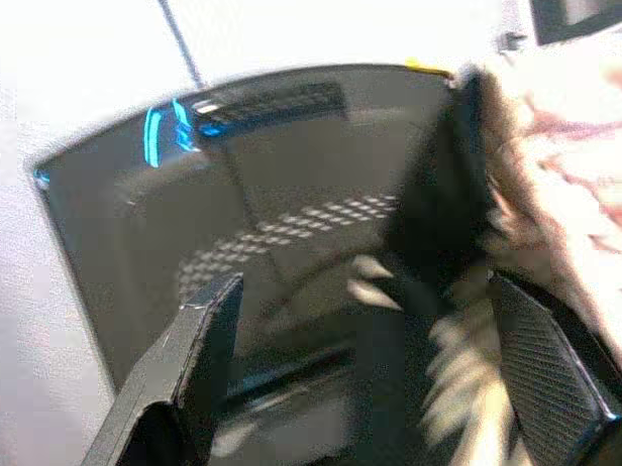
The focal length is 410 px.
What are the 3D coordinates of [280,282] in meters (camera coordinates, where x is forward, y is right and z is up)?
(0.408, -0.031, -0.050)

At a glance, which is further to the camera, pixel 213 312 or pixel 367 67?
pixel 367 67

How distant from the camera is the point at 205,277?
0.384 m

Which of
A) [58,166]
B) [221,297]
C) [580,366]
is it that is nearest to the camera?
[580,366]

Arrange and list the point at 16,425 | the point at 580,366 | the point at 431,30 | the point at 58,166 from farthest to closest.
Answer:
the point at 431,30
the point at 16,425
the point at 58,166
the point at 580,366

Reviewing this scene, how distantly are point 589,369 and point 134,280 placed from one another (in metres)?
0.360

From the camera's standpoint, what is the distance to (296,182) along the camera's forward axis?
40.0cm

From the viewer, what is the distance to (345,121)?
0.408m

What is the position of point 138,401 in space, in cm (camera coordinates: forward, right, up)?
(6.7, -2.8, -2.8)

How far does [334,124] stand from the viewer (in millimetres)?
405

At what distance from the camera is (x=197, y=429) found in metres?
0.074

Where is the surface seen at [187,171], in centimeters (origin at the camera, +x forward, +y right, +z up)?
(37.5, -11.4, 5.6)

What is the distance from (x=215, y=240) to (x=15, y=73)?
0.327 meters

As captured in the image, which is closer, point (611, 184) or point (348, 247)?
point (611, 184)

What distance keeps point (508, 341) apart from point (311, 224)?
320mm

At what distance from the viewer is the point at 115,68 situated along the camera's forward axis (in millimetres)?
495

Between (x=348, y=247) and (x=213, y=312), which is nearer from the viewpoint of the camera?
(x=213, y=312)

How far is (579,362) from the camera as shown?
2.79 inches

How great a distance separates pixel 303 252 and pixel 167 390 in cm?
34.3

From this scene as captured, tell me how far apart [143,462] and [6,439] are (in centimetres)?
58.1

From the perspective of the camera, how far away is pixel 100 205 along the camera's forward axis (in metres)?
0.358

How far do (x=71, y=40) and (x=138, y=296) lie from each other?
1.098 ft

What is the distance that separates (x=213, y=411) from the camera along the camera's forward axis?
0.083 meters
